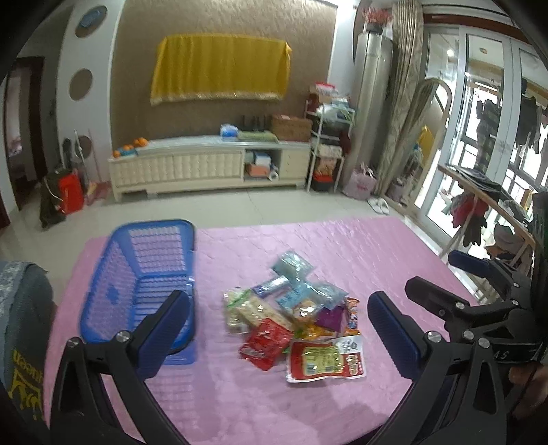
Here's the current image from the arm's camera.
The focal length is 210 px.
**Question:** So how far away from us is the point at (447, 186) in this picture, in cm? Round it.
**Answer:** About 148 centimeters from the camera.

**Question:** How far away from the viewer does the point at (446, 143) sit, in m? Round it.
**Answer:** 1.29 meters from the camera.

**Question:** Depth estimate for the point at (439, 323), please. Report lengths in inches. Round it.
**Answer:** It's roughly 14 inches from the lens.

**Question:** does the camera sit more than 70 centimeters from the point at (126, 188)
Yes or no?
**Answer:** yes

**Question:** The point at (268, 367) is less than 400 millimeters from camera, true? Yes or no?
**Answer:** yes

